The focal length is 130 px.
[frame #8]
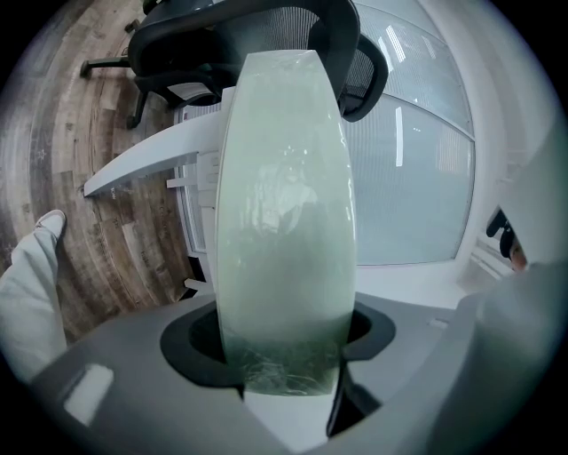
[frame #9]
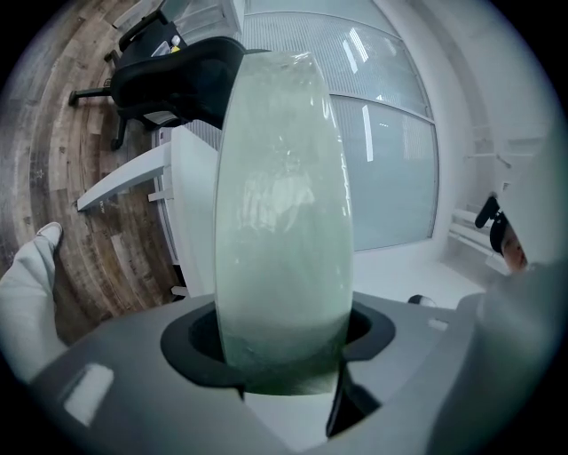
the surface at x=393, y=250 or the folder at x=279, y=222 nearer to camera The folder at x=279, y=222
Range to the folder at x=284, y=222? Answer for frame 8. 0.071 m
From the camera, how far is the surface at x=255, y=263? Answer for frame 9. 0.067 m
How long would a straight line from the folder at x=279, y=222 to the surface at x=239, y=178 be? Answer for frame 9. 0.033 m
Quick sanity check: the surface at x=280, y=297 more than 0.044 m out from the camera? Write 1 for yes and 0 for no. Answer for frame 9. 1
